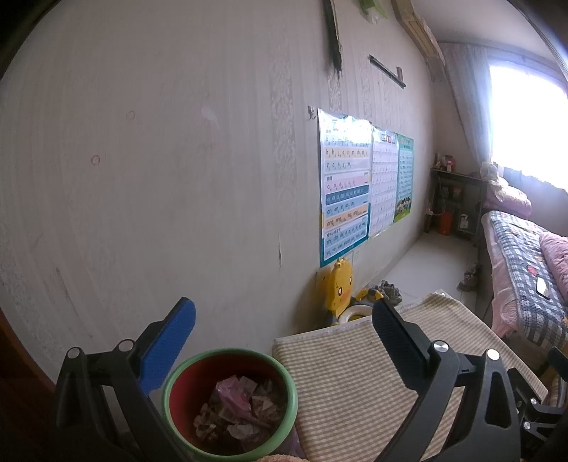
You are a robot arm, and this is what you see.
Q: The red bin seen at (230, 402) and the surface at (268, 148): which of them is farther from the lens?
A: the surface at (268, 148)
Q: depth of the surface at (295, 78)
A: 0.528m
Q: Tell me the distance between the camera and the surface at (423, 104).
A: 1.432m
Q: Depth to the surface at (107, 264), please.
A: 0.340m
